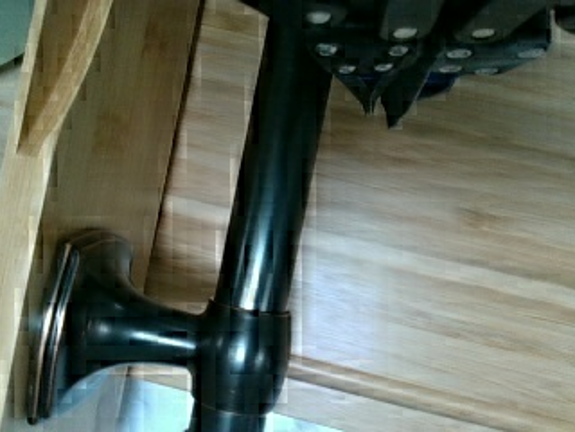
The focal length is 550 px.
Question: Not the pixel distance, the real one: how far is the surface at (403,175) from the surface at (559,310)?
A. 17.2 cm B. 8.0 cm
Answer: B

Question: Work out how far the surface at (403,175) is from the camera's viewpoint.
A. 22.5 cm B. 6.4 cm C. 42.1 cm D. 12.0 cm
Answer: A

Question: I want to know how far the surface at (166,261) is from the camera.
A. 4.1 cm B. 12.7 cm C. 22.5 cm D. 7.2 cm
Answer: C

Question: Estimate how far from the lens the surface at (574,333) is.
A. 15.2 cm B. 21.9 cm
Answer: B

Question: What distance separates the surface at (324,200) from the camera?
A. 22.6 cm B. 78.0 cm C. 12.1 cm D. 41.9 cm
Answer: A

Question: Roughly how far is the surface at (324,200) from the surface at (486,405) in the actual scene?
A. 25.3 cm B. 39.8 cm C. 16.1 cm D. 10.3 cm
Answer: D

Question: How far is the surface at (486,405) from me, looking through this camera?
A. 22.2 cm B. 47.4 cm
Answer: A

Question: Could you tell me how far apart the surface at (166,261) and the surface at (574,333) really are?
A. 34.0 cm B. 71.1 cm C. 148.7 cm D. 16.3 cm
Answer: D

